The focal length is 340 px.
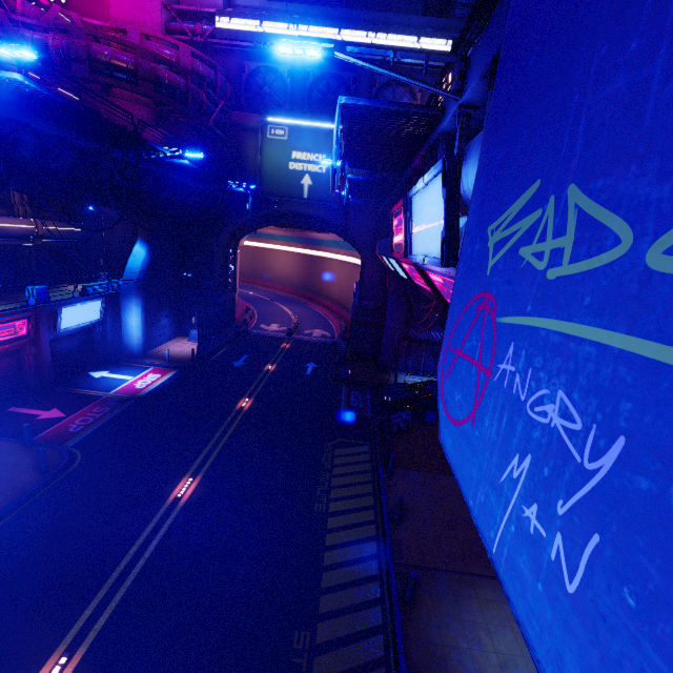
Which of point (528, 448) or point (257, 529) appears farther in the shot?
point (257, 529)

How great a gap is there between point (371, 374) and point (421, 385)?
560 centimetres

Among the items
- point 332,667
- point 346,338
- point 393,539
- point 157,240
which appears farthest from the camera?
point 346,338

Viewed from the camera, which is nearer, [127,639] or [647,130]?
[647,130]

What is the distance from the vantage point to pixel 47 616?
336 inches

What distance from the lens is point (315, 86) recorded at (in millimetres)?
27734

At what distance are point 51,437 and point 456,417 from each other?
18.7 meters

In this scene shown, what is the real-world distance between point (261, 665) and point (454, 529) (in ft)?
25.2

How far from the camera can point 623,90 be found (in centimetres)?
192

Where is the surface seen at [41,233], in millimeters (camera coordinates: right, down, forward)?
(-20531, -7136, 23422)

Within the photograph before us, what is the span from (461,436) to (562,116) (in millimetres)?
2996

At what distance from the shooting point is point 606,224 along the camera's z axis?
75.5 inches

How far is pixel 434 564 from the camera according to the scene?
1103 centimetres

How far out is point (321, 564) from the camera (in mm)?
10789

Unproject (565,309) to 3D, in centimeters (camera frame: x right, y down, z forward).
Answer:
(149, -17, 219)

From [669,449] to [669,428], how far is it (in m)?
0.09

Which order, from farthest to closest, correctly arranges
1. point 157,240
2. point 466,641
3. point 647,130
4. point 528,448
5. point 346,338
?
point 346,338
point 157,240
point 466,641
point 528,448
point 647,130

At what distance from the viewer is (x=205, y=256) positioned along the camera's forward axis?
29.4 meters

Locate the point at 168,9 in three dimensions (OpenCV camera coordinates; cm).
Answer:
(-1300, -2530, 2608)

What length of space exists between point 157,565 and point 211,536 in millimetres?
1687

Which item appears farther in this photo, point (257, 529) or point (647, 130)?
point (257, 529)

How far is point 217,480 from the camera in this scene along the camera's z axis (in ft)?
45.6

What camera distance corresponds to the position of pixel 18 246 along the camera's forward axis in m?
22.9
